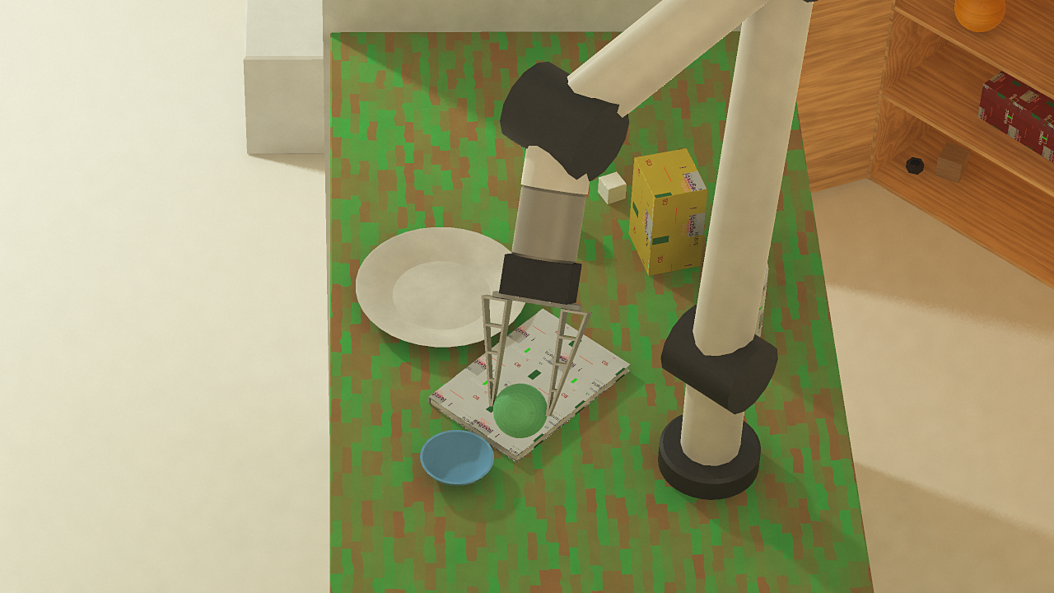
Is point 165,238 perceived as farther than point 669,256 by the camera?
Yes

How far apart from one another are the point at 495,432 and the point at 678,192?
0.39 meters

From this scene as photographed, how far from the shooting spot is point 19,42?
17.965 ft

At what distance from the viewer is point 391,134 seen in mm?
4149

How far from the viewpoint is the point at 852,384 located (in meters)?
4.95

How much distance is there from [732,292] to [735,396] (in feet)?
0.45

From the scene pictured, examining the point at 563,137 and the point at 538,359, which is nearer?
the point at 563,137

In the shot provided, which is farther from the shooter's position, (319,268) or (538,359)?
(319,268)

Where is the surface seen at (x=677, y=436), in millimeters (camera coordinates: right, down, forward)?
(175, 163, 3732)

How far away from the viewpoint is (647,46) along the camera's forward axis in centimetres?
324.3

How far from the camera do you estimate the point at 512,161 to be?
162.15 inches

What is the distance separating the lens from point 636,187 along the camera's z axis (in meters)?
3.95

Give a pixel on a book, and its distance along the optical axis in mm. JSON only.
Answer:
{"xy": [534, 371], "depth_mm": 3834}

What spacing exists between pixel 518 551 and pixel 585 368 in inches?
11.56

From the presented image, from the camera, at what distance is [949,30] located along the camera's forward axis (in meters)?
5.00

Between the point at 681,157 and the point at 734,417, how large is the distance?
424 mm

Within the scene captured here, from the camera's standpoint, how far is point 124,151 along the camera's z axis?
5.29m

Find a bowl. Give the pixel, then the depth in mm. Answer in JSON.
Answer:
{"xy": [457, 457], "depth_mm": 3739}

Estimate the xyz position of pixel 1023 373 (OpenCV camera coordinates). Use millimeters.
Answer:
(772, 120, 4982)
